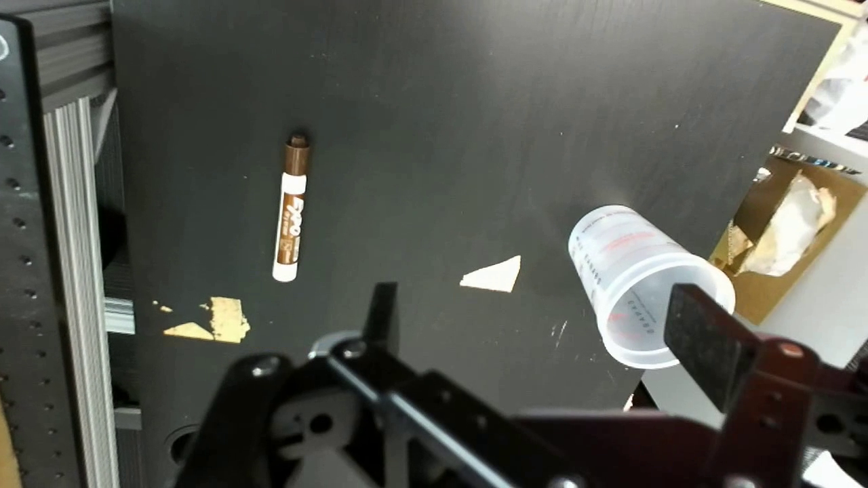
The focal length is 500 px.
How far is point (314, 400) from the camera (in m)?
0.111
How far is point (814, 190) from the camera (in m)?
0.928
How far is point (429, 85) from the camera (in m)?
0.357
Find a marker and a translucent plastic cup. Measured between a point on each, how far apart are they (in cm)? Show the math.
Marker: pixel (291, 210), depth ≈ 38.3 cm
Translucent plastic cup: pixel (616, 264), depth ≈ 35.3 cm
Offset across the image ≈ 24.3 cm
Depth offset = 38.3 - 35.3 = 3.0 cm
Distance = √(offset across the image² + depth offset²) = √(24.3² + 3.0²) = 24.5 cm
